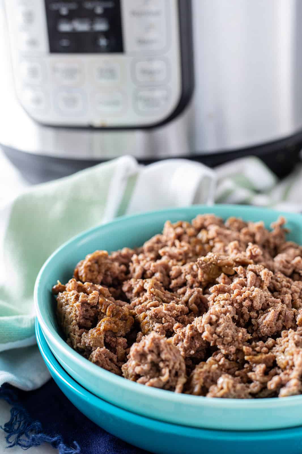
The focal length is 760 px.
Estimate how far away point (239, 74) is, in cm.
58.7
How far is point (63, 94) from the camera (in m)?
0.594
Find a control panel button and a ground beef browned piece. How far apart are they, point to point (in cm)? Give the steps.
Control panel button: at (151, 100), depth ≈ 58.7 cm
Ground beef browned piece: at (156, 363), depth ≈ 38.4 cm
Gap in the image plane ≈ 16.6 cm
Depth gap = 58.7 - 38.4 = 20.3 cm
Straight-line distance = √(gap in the image plane² + depth gap²) = √(16.6² + 20.3²) = 26.2 cm
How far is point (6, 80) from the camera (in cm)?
61.3
